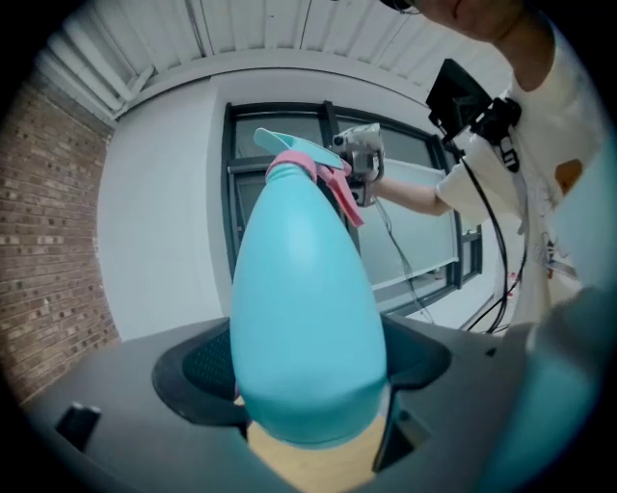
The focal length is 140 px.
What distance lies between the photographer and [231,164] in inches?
37.30

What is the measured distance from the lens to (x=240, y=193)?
3.681 feet

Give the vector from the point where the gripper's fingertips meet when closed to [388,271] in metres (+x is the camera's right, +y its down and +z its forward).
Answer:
(0.782, 0.183, 1.181)

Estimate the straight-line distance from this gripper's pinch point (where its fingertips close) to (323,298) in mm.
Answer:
43

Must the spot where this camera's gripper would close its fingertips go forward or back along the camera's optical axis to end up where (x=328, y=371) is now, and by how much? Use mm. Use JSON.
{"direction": "back", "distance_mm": 47}

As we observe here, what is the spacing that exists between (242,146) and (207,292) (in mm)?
1266

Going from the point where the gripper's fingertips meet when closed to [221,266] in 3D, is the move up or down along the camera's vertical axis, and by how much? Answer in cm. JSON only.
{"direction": "down", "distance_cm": 6.9}

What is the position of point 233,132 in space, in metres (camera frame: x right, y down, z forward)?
(-0.706, -1.103, 1.101)

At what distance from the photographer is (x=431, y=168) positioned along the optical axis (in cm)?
136.0

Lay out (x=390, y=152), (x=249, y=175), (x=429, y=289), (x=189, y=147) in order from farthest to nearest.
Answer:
(x=429, y=289) > (x=390, y=152) > (x=249, y=175) > (x=189, y=147)

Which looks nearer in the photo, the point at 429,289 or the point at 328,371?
the point at 328,371

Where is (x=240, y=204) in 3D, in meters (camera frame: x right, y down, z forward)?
(-0.557, -0.352, 1.131)

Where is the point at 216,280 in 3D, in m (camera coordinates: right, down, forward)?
(-0.505, 0.190, 0.725)

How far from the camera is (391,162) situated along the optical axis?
124.9 centimetres

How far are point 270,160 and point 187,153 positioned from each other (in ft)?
1.894

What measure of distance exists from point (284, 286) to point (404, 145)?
2.066 metres

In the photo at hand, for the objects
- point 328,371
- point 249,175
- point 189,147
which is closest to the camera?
point 328,371

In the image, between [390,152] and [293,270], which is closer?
[293,270]

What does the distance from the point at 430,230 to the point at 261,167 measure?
72.32 inches

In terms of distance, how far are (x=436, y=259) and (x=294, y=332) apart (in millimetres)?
2057

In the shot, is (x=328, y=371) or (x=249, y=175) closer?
(x=328, y=371)

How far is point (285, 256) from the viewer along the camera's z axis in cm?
8.4

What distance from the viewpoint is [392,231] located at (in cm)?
127.4

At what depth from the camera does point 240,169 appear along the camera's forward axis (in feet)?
3.147

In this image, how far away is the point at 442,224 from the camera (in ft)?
4.627

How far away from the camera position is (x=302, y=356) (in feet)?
0.212

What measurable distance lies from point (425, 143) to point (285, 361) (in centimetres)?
251.7
